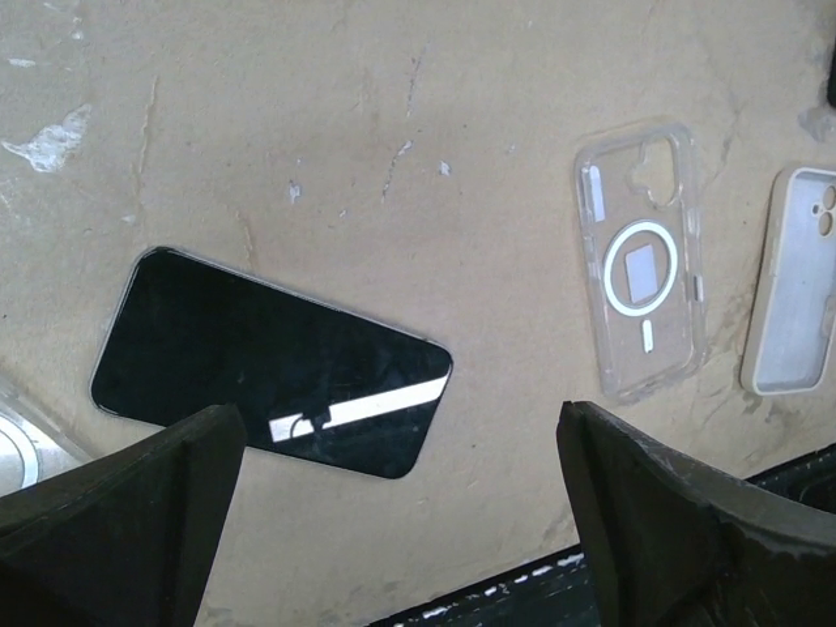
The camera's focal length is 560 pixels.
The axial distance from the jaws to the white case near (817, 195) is twenty-three centimetres.
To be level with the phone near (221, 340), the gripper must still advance seven centimetres.
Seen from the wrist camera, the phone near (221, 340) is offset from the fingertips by eight centimetres to the left.
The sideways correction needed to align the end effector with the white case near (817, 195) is twenty-seven centimetres to the right.
